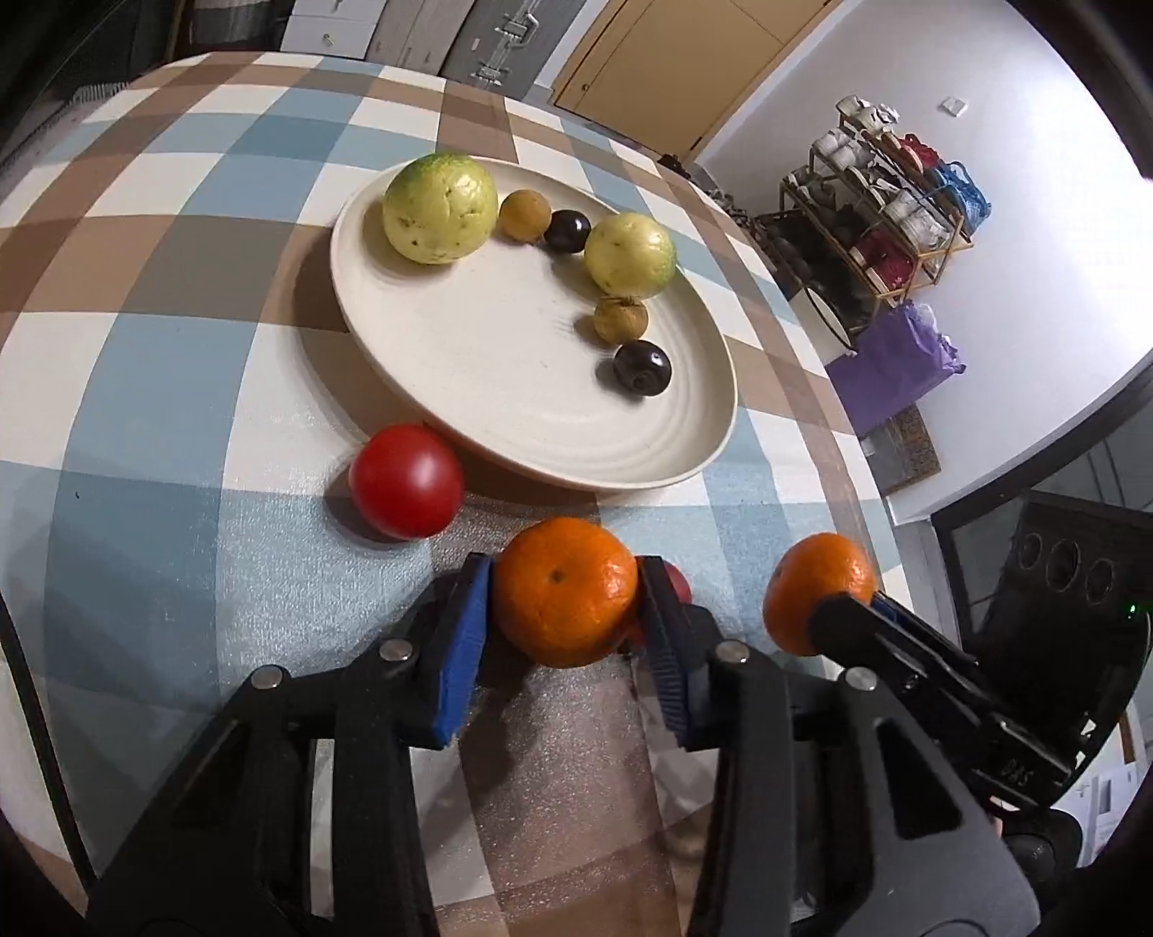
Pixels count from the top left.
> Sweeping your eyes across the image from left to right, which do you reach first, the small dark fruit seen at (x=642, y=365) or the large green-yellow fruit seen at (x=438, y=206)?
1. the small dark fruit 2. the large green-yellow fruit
2.
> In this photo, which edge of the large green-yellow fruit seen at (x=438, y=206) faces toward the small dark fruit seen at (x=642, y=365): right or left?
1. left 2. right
2.
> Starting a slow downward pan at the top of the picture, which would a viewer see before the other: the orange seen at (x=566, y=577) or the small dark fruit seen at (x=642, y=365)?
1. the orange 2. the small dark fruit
2.
